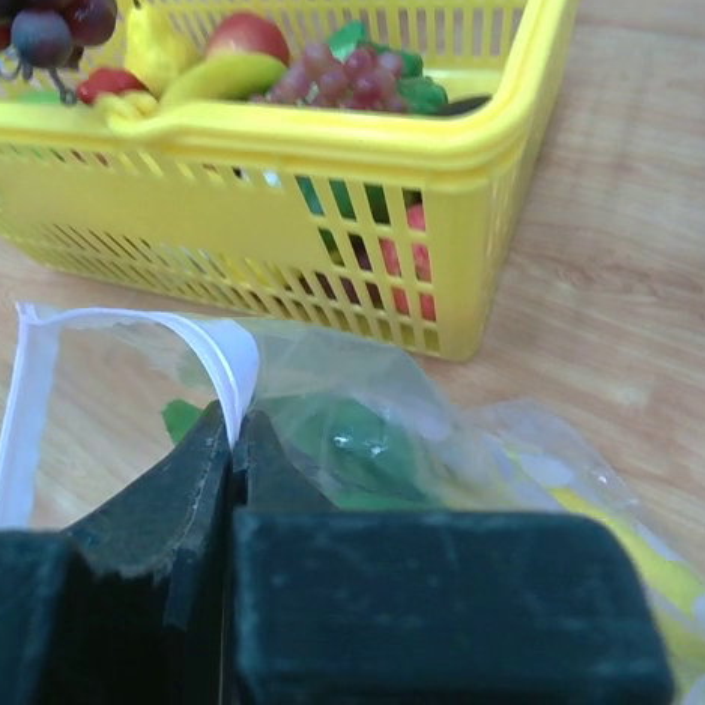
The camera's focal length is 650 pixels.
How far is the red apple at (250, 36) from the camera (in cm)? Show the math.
Real size ≈ 6.1 cm
Opposite edges: (213, 33), (285, 39)
Apparent size = √((285 − 213)² + (39 − 33)²) = 72 px
Depth = focal length × real size / apparent size = 650 × 6.1 / 72 = 55.1 cm
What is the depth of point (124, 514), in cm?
8.5
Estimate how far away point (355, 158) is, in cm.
21.4
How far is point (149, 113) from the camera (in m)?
0.253
